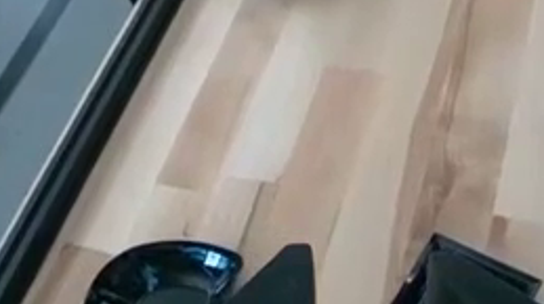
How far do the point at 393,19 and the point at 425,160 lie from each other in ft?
0.401

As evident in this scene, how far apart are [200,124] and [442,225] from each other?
186mm

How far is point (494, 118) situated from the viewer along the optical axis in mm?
415

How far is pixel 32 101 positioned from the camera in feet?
6.022

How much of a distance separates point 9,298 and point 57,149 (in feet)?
0.355

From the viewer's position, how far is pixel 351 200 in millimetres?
413

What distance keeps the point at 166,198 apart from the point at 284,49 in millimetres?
139

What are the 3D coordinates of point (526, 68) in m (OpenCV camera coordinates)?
(0.164, -0.054, 0.429)

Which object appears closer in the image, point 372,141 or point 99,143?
point 372,141

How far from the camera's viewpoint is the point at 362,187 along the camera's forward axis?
0.416 m

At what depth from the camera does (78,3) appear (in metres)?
2.022

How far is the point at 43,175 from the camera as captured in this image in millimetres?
480

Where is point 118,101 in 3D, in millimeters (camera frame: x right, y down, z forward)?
(-112, -37, 511)

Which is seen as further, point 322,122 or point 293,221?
point 322,122

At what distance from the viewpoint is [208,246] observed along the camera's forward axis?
1.293ft

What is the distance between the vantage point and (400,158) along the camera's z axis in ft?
1.377

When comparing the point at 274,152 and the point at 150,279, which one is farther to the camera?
the point at 274,152
